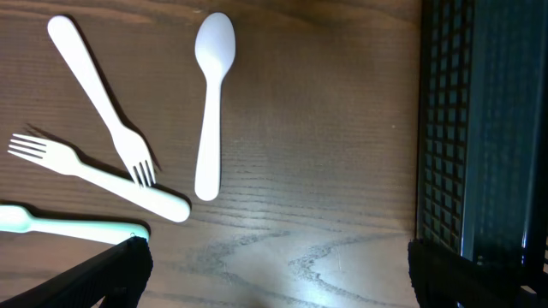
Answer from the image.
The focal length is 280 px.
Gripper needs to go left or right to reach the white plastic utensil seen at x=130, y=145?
left
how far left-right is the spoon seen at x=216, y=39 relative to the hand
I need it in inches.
left by 1.9
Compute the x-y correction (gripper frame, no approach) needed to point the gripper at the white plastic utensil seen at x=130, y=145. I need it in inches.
left by 5.0, down by 1.1
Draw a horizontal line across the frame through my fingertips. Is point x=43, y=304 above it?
nope
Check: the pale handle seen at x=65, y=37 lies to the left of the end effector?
yep
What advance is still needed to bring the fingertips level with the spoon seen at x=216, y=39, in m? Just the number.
0.176
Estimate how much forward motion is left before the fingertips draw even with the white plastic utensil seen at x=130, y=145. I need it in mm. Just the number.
150
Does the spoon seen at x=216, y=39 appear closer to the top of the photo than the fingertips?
yep
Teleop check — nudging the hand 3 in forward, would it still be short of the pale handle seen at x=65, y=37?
yep
